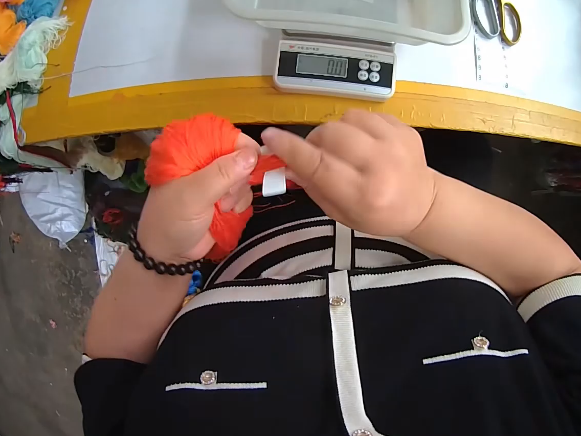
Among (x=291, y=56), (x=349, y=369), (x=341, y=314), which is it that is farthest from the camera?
(x=291, y=56)

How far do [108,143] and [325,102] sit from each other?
0.550 metres

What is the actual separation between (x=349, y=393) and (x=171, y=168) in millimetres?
196

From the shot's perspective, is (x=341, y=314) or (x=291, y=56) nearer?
(x=341, y=314)

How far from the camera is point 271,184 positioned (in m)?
0.209

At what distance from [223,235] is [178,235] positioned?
2.00 inches

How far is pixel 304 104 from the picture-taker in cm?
39.0

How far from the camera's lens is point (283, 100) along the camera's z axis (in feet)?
1.283

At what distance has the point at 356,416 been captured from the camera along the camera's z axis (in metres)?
0.168

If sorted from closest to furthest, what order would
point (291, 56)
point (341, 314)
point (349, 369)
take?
point (349, 369) < point (341, 314) < point (291, 56)

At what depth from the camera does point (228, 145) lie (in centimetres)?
22.9

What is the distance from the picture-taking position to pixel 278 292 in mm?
251

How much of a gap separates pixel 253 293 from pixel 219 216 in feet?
0.222

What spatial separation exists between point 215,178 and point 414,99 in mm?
308

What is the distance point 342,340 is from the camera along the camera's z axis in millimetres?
209

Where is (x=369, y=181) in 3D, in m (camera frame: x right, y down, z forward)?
(0.048, -0.022, 0.189)

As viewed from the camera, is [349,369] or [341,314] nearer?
[349,369]

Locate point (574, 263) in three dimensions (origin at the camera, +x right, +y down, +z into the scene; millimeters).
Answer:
(286, 52, 224)

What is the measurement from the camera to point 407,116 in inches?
15.25

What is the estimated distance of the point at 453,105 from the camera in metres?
0.383

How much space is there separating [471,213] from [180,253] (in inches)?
9.49

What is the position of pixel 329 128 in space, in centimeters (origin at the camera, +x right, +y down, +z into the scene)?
(2.4, -5.5, 19.1)
